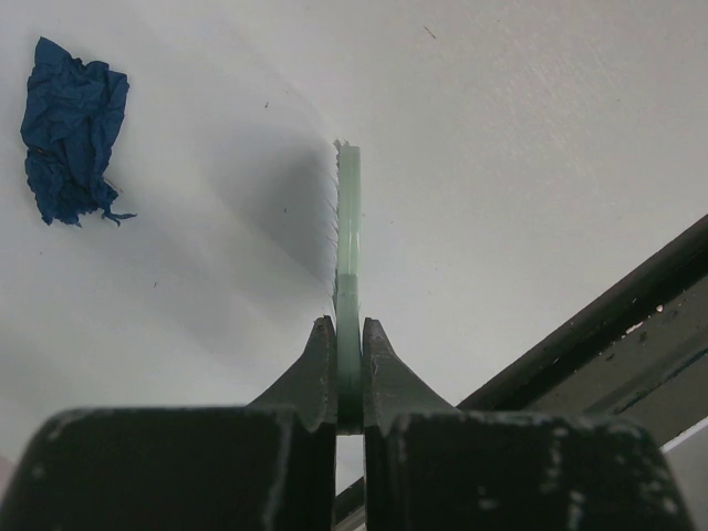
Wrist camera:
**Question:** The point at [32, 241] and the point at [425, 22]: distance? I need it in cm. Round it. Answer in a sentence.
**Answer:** Between the point at [32, 241] and the point at [425, 22], the distance is 31 centimetres.

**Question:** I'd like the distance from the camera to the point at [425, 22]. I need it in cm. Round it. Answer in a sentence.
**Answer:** The depth of the point at [425, 22] is 28 centimetres.

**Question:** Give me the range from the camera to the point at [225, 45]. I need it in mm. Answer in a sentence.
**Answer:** The camera sees the point at [225, 45] at a depth of 277 millimetres.

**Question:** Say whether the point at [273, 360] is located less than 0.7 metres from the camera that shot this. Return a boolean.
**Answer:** True

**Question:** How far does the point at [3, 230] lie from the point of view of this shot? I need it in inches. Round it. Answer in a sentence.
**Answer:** The point at [3, 230] has a depth from the camera of 12 inches.

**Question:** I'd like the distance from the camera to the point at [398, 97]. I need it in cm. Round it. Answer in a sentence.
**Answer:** The range from the camera to the point at [398, 97] is 29 centimetres.

